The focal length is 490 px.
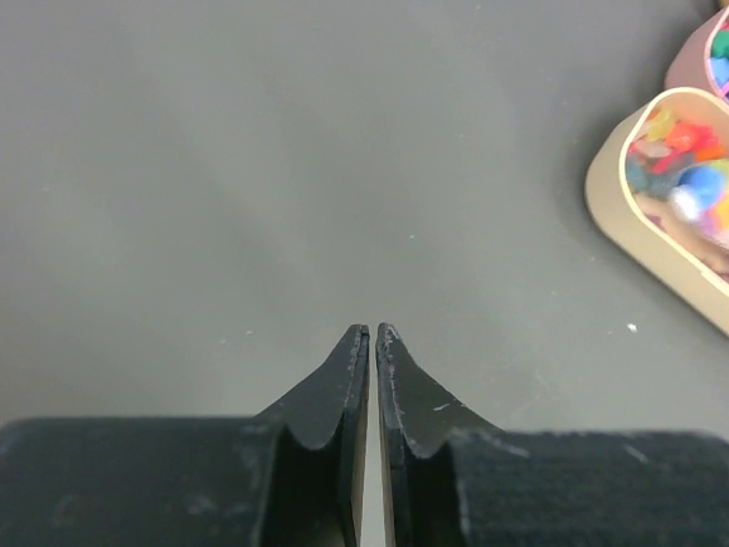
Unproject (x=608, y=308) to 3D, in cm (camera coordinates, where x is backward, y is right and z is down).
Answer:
(-31.7, 15.9, 2.3)

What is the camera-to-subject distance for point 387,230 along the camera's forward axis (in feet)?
0.978

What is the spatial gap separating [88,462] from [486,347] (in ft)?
0.928

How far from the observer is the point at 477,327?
299 mm

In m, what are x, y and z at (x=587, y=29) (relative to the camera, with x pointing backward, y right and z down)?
(-0.346, 0.159, -0.174)

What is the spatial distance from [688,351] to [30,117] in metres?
0.428

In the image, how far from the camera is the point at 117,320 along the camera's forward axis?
264 millimetres

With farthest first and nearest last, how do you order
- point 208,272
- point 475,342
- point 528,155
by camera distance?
1. point 528,155
2. point 475,342
3. point 208,272

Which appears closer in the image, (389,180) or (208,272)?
(208,272)

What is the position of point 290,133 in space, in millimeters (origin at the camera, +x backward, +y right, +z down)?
(-296, -45, -84)

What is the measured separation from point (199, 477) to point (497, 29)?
1.197ft

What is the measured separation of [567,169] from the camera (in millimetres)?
326

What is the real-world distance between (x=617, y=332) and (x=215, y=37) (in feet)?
1.028

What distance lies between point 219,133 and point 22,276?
0.429 feet

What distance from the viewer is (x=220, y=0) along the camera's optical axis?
301 millimetres

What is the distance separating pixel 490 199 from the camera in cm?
31.3

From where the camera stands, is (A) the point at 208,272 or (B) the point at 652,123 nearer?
(A) the point at 208,272

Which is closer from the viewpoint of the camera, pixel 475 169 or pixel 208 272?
pixel 208 272

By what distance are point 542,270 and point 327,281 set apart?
13.7 centimetres

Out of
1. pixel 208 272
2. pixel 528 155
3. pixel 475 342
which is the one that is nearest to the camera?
pixel 208 272

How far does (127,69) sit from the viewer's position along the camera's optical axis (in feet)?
0.936

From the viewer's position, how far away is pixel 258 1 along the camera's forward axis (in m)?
0.306

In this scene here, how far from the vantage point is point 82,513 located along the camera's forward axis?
0.031 meters
